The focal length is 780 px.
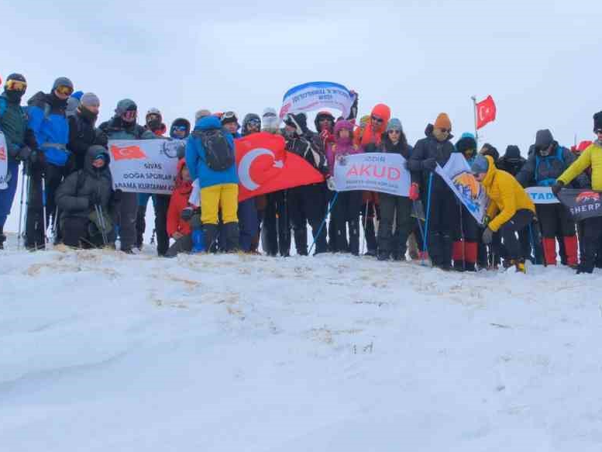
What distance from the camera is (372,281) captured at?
7.75 metres

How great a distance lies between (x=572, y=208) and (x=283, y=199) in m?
4.14

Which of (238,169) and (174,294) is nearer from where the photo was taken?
(174,294)

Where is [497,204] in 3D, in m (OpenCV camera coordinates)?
(2.68, -0.29, 10.45)

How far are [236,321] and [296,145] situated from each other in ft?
20.5

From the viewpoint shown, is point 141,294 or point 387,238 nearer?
point 141,294

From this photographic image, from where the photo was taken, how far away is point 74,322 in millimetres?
4829

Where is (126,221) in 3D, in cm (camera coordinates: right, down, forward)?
(-222, -7, 1040)

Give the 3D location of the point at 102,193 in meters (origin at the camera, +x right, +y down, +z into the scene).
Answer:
(-2.36, -0.40, 9.69)

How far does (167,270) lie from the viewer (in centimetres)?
679

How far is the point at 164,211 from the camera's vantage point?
11.0 meters

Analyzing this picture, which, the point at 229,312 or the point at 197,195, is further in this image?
the point at 197,195

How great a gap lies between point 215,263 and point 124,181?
10.2ft

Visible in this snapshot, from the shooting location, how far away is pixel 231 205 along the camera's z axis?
963cm

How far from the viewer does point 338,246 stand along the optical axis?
1136 centimetres

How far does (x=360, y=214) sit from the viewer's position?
38.8 ft

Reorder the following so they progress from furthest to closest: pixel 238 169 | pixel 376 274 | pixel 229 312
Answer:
1. pixel 238 169
2. pixel 376 274
3. pixel 229 312

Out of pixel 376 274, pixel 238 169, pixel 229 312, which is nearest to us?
pixel 229 312

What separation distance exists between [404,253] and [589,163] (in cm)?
280

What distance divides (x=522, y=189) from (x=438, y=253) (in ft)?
4.86

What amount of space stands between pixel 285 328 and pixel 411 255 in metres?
7.06

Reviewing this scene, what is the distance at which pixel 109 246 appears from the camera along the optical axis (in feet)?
32.5

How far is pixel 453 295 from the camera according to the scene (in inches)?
271
